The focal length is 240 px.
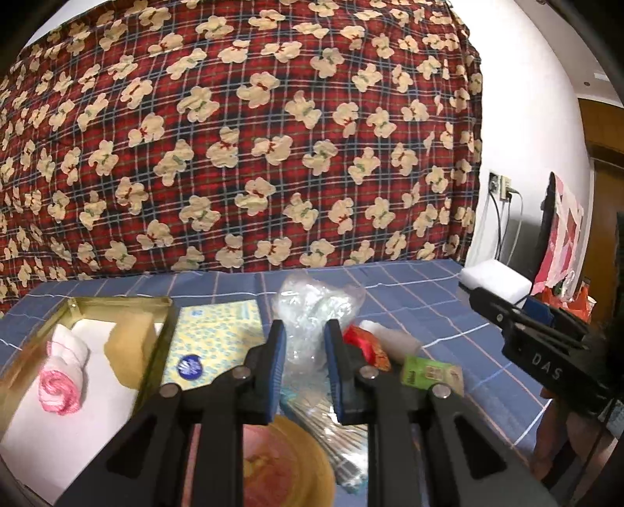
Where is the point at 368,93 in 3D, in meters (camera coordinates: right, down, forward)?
(0.137, -0.374, 0.401)

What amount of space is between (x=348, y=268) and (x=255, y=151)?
312mm

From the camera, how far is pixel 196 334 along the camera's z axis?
20.3 centimetres

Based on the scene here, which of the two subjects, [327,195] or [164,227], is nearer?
[164,227]

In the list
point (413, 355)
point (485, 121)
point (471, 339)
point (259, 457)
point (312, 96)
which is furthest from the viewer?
point (485, 121)

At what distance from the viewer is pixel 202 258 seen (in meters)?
0.451

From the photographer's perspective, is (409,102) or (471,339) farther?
(409,102)

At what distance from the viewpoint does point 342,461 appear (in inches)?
5.01

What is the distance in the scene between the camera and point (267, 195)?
17.13 inches

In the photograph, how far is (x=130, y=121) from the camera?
28.6 centimetres

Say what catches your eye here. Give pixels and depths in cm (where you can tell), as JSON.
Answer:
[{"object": "yellow sponge", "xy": [130, 346], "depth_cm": 16.0}, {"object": "rolled pink-and-white cloth", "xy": [64, 374]}, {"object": "yellow-patterned tissue box", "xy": [218, 335], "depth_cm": 20.4}, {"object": "red packet", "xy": [364, 343]}, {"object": "red bear-print blanket", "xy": [254, 136], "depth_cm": 38.0}, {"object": "open gold tin", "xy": [116, 302], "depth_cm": 25.1}]

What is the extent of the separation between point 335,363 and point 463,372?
247mm

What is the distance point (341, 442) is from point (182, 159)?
455 mm

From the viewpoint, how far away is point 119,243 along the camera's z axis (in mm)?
373

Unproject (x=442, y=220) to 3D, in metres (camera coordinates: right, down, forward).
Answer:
(0.381, -0.128, 0.575)

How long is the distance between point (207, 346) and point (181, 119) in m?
0.377

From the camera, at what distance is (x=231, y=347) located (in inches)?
7.50

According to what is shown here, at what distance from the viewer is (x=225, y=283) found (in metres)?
0.419
